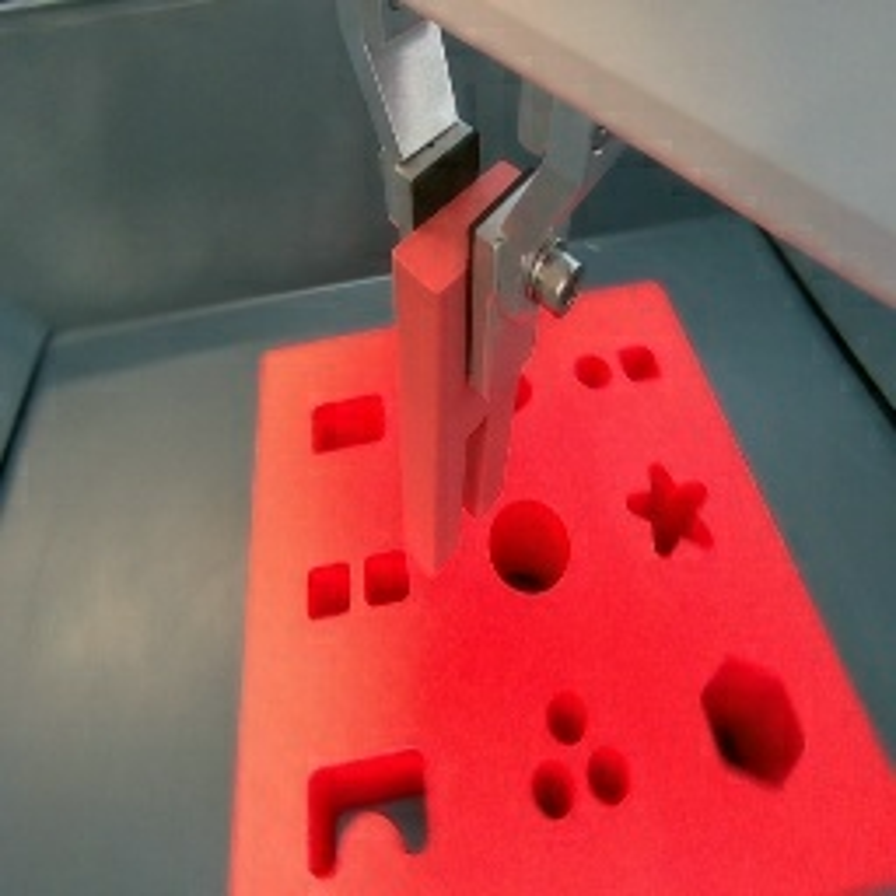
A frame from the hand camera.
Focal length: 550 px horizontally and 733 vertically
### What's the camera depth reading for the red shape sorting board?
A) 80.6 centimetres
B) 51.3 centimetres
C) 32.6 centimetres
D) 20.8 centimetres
D)

